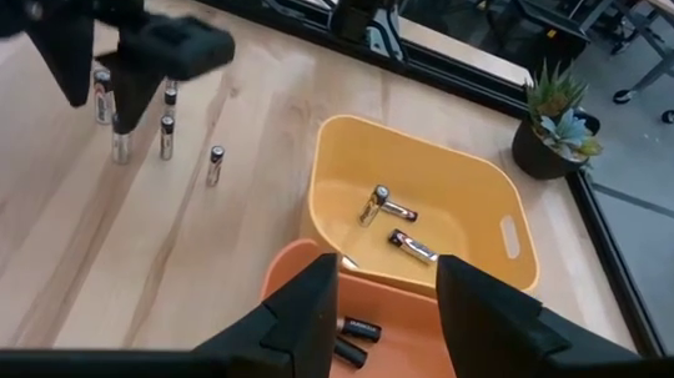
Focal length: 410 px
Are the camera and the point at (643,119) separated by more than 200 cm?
Yep.
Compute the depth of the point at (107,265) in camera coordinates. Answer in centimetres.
29 cm.
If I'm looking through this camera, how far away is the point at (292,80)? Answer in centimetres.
49 cm.
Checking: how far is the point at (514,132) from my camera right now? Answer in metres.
0.61 m.
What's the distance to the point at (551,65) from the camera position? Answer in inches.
87 in.
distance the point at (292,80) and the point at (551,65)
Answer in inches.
87 in.
